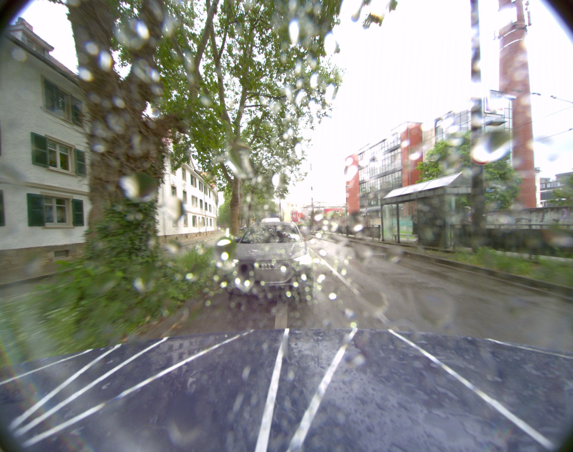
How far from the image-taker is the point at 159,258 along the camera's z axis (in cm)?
418

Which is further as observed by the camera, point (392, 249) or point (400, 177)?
point (400, 177)

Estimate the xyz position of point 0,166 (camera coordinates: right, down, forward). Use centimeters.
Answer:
(-1209, -260, 847)

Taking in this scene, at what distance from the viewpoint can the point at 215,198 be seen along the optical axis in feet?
163

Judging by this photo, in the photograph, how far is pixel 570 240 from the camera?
5000 mm

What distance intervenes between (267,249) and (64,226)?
44.8 ft

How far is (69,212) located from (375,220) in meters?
30.8

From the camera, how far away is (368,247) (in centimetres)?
1254

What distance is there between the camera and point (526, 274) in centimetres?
486

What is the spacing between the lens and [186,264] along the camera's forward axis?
21.3 ft

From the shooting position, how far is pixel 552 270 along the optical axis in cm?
442

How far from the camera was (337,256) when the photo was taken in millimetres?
9783

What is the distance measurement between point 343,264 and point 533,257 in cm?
527

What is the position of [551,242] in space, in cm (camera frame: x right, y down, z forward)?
(702, 38, 536)

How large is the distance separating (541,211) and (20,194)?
89.0ft

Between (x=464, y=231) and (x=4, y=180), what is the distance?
786 inches

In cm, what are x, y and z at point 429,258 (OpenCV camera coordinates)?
(549, 118, 778)

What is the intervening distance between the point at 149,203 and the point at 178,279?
5.36 feet

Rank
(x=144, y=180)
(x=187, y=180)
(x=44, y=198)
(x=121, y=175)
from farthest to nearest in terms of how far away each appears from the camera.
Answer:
1. (x=187, y=180)
2. (x=44, y=198)
3. (x=144, y=180)
4. (x=121, y=175)

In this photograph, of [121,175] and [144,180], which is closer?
[121,175]

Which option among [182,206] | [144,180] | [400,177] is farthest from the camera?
[400,177]

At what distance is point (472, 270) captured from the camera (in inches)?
234

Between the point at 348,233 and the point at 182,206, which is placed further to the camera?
the point at 182,206
